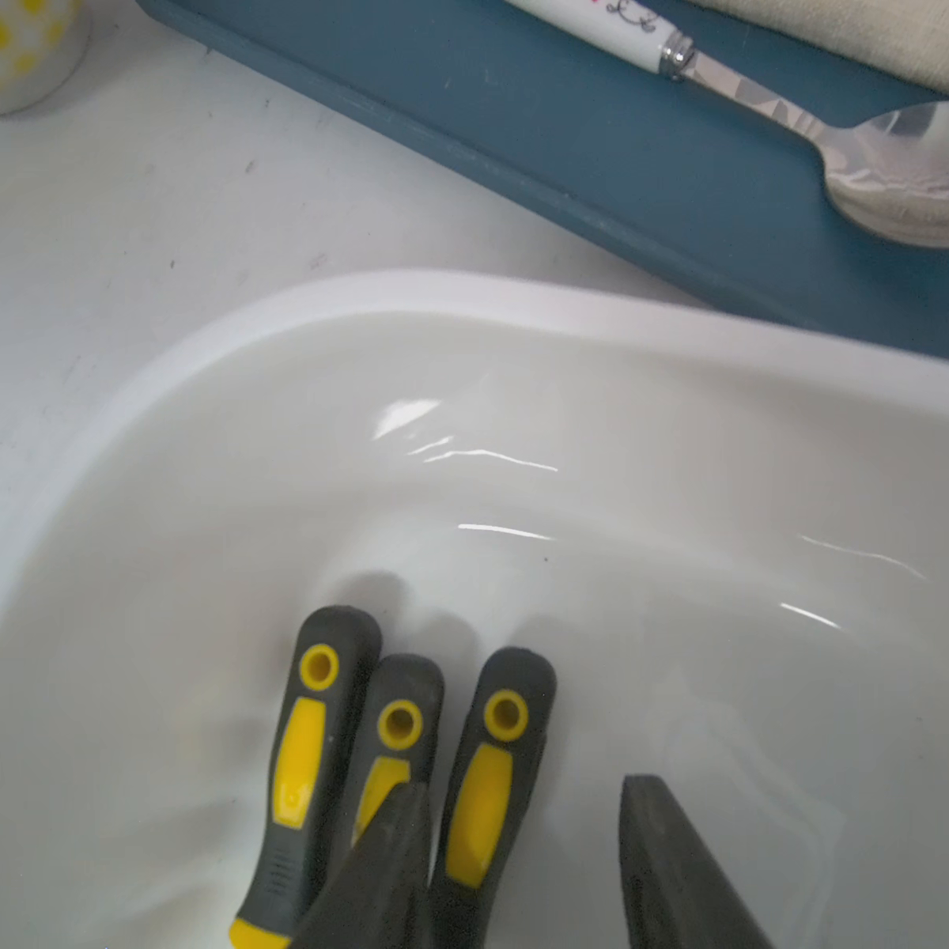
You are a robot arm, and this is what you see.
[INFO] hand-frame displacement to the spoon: right: 9.6 cm / up: 9.5 cm / forward: 7.4 cm
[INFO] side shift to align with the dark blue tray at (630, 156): right: 3.3 cm
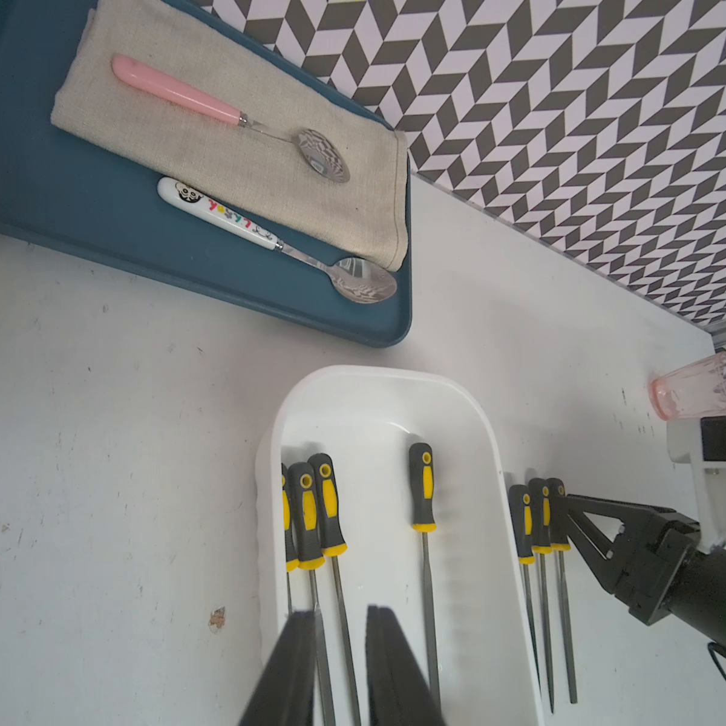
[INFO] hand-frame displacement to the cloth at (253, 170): left: 4.6 cm / up: 8.4 cm / forward: 29.9 cm
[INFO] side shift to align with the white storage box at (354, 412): right: 3.4 cm
